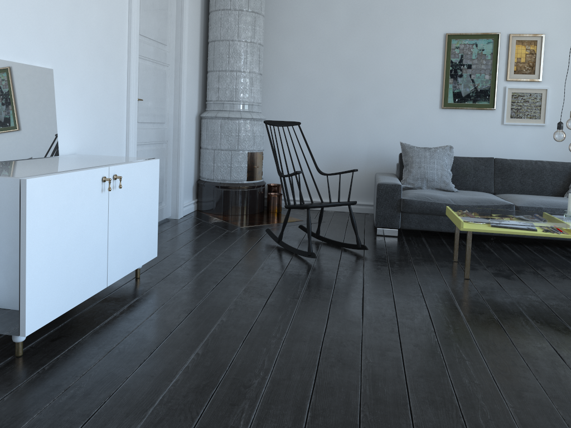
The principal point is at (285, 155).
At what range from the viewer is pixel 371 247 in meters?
4.02

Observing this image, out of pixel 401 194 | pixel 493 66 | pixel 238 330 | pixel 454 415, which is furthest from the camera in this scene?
pixel 493 66

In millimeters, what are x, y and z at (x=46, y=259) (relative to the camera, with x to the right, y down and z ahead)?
(-968, 420, 1985)

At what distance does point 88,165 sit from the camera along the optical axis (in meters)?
5.99

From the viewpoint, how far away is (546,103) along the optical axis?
205 inches

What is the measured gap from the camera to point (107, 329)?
226 cm

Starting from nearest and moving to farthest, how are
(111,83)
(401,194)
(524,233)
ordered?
1. (524,233)
2. (111,83)
3. (401,194)

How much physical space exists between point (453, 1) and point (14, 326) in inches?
198

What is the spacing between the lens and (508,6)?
17.1 ft

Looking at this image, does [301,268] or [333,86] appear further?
[333,86]

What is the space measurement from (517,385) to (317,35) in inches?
171

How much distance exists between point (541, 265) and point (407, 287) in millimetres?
1312

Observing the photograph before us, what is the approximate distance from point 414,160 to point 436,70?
1181 mm

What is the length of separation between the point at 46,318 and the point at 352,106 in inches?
163

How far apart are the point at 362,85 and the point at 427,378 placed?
3968 millimetres

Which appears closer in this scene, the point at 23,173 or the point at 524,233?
the point at 524,233

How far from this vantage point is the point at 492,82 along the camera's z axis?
5284 millimetres

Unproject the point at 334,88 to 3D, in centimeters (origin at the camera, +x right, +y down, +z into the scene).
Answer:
(56, -76, 557)

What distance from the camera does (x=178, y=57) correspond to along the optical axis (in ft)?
15.5

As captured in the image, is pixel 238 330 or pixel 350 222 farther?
pixel 350 222

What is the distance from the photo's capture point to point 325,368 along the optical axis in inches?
77.9

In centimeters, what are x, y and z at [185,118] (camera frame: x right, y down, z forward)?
(-101, -38, 497)

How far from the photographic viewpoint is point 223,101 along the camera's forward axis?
5.15 meters
